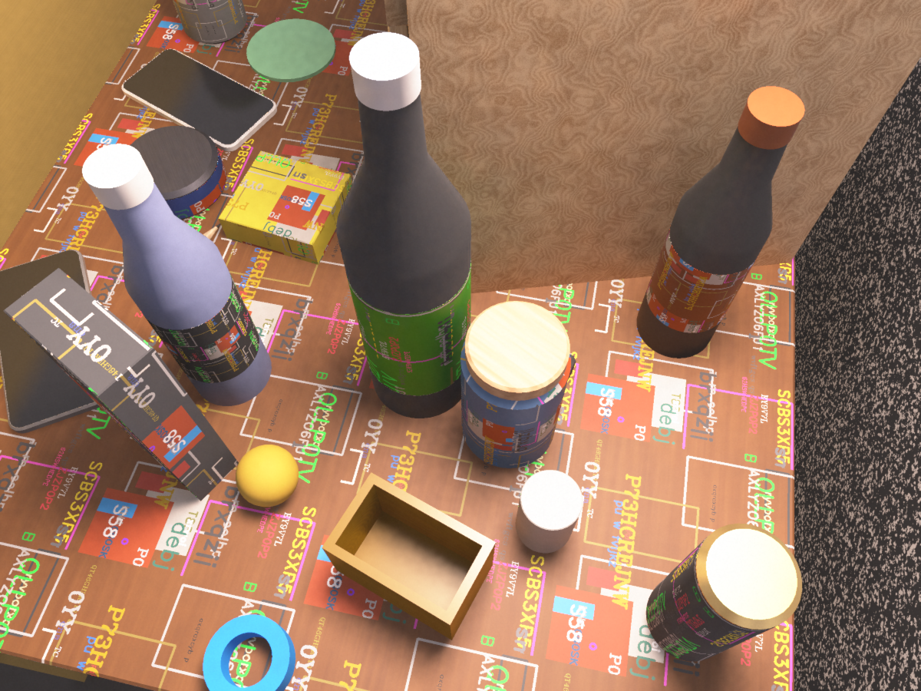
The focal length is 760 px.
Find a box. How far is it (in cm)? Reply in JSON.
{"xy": [286, 207], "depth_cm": 63.6}
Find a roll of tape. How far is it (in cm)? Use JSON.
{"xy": [235, 637], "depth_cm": 48.2}
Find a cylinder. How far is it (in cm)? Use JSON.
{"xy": [548, 510], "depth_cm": 47.9}
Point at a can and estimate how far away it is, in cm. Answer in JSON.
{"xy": [183, 167], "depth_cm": 65.0}
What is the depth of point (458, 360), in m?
0.52
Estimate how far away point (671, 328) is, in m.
0.56
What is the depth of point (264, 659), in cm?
49.1
